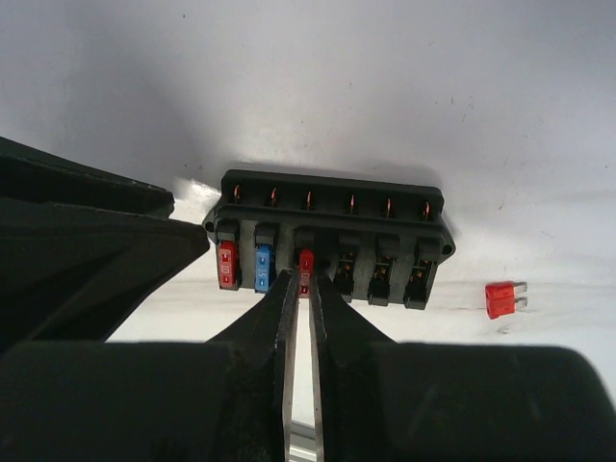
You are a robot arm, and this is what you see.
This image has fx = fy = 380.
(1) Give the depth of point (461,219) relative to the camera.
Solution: 0.162 metres
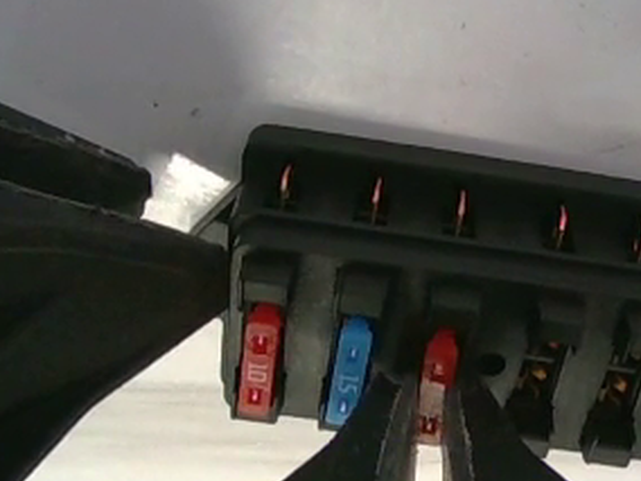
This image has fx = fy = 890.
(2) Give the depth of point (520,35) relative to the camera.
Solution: 0.137 metres
